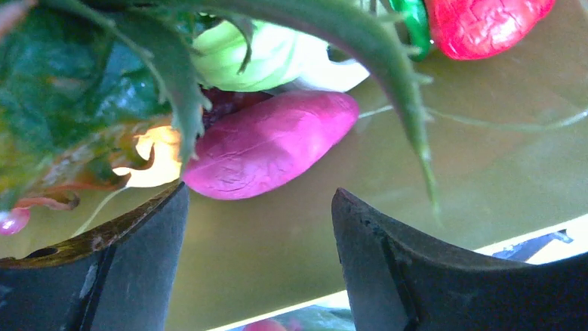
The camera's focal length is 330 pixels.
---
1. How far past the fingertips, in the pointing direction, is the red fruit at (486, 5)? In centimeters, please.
Around 7.2 cm
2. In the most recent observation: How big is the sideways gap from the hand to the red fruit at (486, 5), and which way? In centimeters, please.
10.9 cm right
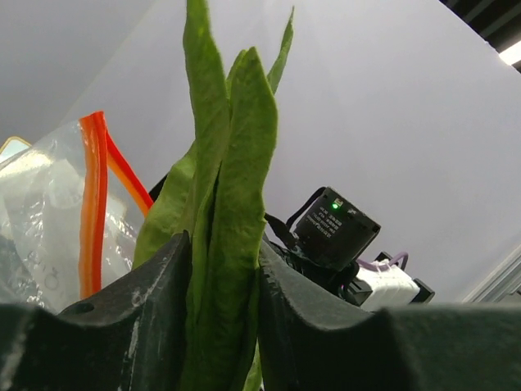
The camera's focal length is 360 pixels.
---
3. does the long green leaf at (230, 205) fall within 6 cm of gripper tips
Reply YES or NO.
YES
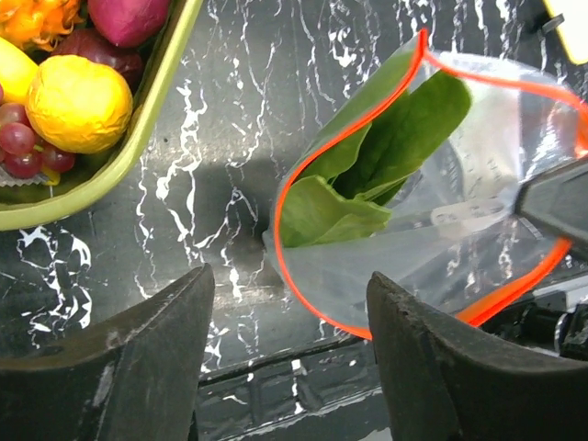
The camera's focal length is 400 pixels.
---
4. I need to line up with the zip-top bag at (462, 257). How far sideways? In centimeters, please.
8.0 cm right
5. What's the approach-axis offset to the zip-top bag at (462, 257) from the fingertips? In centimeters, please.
Around 2.5 cm
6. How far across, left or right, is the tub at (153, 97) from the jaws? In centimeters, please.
7.2 cm left
